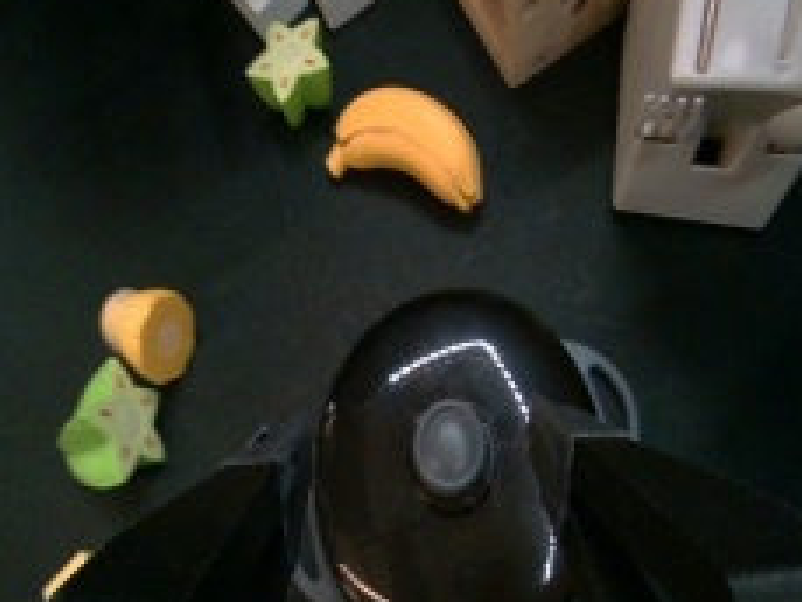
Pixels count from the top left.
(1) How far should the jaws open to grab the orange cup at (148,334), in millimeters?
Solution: 47mm
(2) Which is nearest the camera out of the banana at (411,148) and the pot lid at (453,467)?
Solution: the pot lid
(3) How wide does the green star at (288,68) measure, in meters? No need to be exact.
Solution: 0.05m
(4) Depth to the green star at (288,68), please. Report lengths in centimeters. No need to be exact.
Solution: 32cm
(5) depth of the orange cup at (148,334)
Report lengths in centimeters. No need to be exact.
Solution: 29cm
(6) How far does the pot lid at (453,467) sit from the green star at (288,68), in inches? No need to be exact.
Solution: 9in
